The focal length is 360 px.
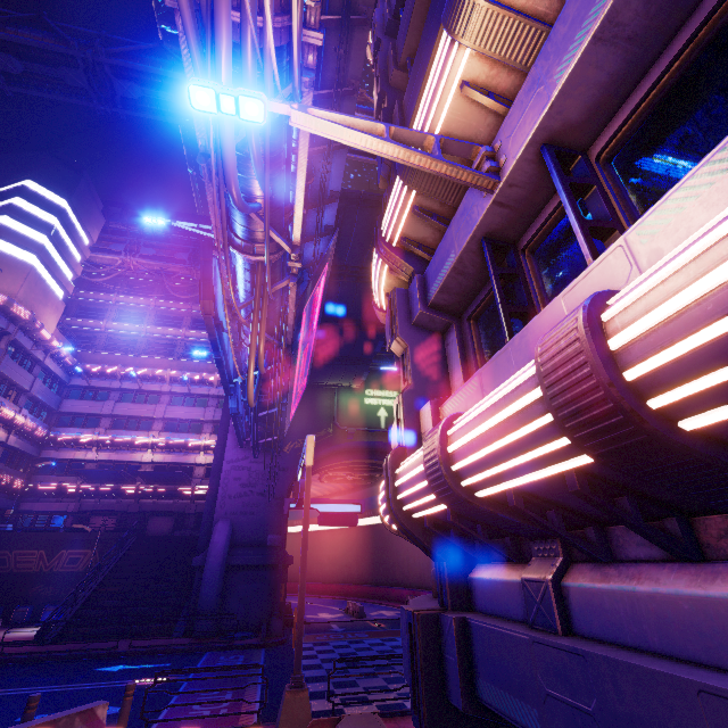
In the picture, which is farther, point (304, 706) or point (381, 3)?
point (381, 3)

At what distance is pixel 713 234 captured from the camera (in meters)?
1.33

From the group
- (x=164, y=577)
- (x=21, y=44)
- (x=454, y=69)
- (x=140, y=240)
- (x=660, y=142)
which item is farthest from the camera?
(x=140, y=240)

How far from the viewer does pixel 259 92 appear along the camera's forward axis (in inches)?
143

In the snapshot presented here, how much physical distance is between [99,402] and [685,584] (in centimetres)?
4679

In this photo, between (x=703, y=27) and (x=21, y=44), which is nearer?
(x=703, y=27)

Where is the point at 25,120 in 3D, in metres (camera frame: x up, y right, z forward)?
(35.17, -48.78, 52.47)

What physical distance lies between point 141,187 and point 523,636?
3662 inches

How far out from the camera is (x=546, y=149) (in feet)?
11.2

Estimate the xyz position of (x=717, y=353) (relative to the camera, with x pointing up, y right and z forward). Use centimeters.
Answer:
(4, 129, 133)

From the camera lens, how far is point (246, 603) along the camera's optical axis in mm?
22016

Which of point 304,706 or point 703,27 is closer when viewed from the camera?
point 703,27

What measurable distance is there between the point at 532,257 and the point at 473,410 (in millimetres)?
2346

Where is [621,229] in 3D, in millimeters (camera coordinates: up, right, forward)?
(1094, 2092, 2955)

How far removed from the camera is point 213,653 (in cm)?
1731

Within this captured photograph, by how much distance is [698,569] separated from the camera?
6.96ft

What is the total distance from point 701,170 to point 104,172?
309ft

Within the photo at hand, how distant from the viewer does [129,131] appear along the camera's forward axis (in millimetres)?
64500

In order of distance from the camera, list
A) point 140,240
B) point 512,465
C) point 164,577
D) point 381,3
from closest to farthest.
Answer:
point 512,465, point 381,3, point 164,577, point 140,240

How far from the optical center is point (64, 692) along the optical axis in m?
12.3

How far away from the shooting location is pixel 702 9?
252 centimetres

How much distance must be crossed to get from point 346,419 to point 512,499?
26292 millimetres

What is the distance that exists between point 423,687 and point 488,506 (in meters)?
2.27
